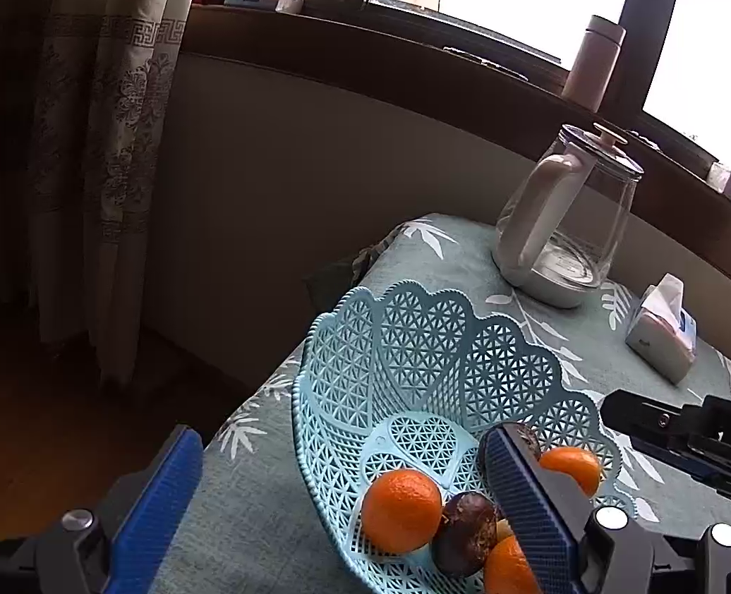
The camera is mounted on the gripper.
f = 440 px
distance from the blue lattice basket @ 415,349 to the surface at 475,225: 35.6cm.
the surface at 475,225 camera depth: 57.6cm.
distance camera to the surface at 413,87: 63.7cm.
